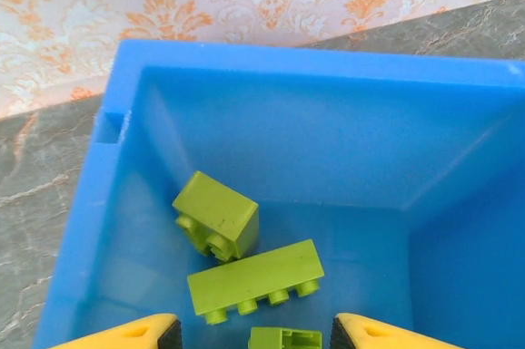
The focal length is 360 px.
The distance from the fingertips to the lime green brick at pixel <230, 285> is 8cm.
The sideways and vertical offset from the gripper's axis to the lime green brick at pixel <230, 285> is 1cm to the left and 4cm down.
